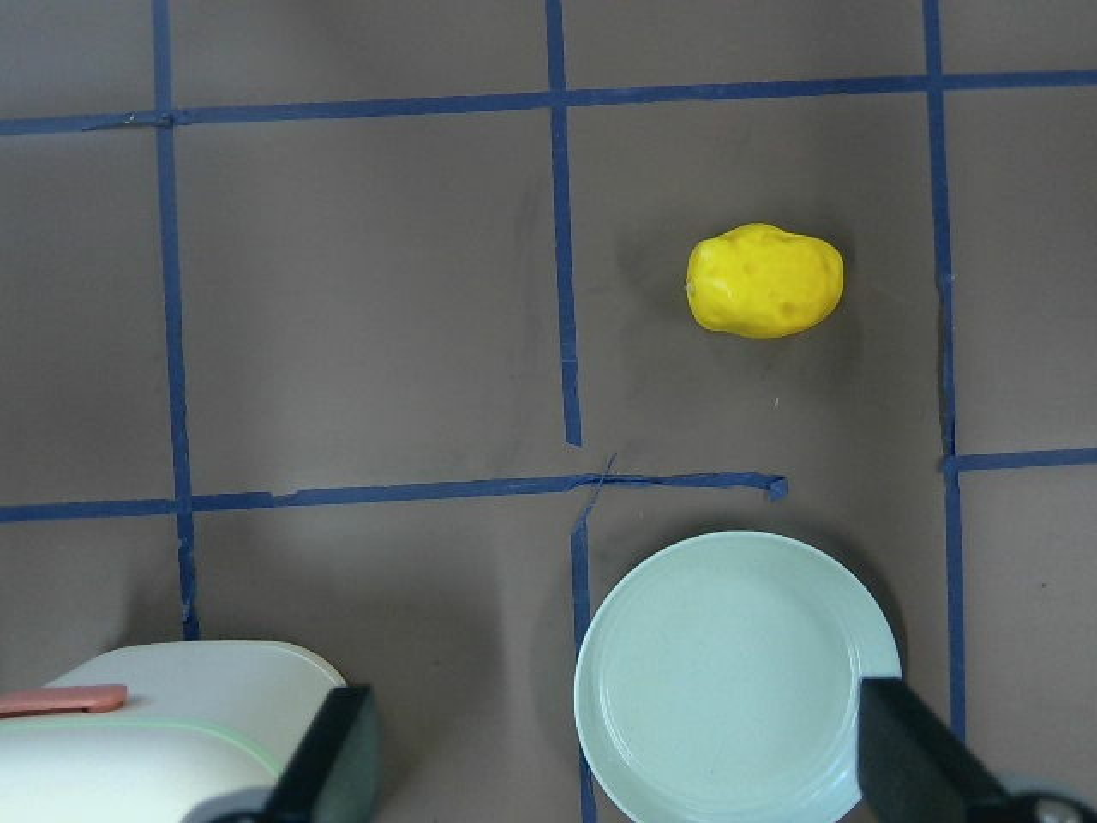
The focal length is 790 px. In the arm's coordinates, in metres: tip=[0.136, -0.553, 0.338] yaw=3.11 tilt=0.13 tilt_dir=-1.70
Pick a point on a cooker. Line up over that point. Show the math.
Cooker: pixel (173, 703)
Where the gripper would land: (568, 521)
Error right in the image ≈ -0.185 m
Error up in the image ≈ -0.066 m
Image right, in the arm's axes = (cos(yaw), sin(yaw)) = (cos(3.11), sin(3.11)) = (-1.000, 0.032)
Image up, in the arm's axes = (-sin(yaw), cos(yaw)) = (-0.032, -1.000)
Move = error right × image right + error up × image up = -0.185 × (-1.000, 0.032) + (-0.066) × (-0.032, -1.000) = (0.187, 0.060) m
Target = tip + move = (0.136, -0.553) + (0.187, 0.060) = (0.323, -0.493) m
Length of the move = √(0.187² + 0.060²) = 0.196 m
Already lined up (within 0.02 m)? 0.196 ≥ 0.02, so no
